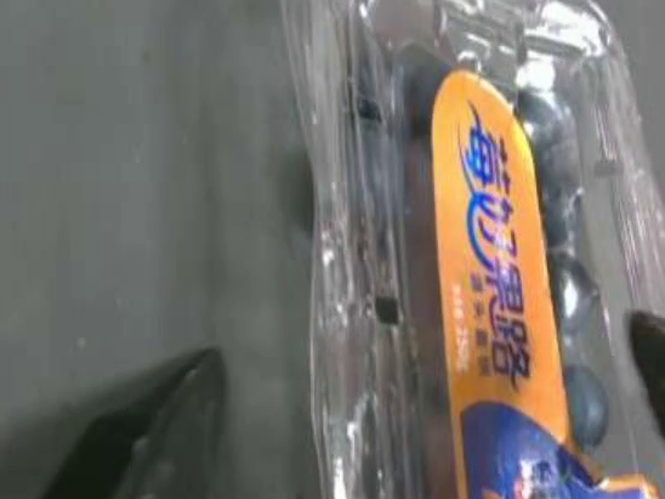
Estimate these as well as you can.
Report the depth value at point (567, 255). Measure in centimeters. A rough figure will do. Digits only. 19
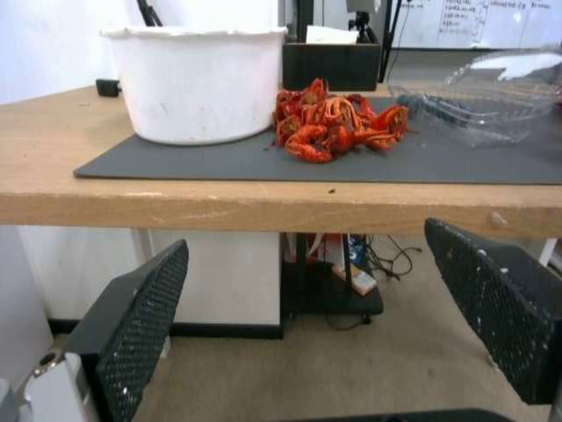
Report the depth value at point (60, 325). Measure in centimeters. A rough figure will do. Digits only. 114
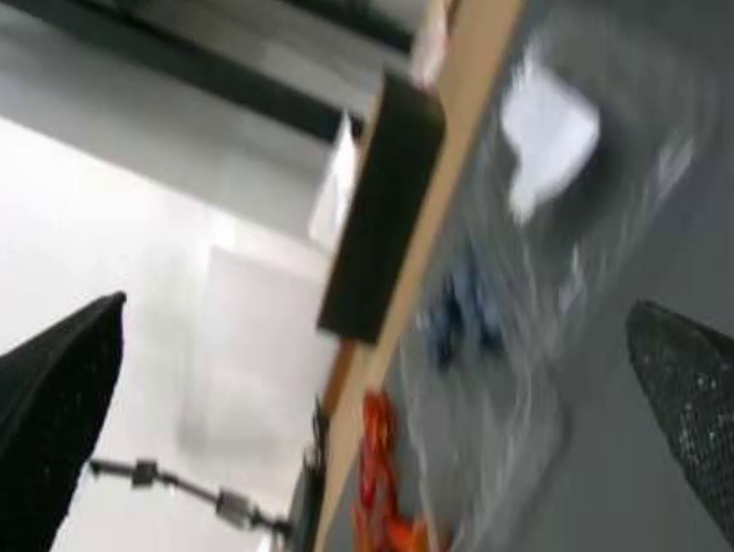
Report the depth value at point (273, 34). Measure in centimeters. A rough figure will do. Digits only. 117
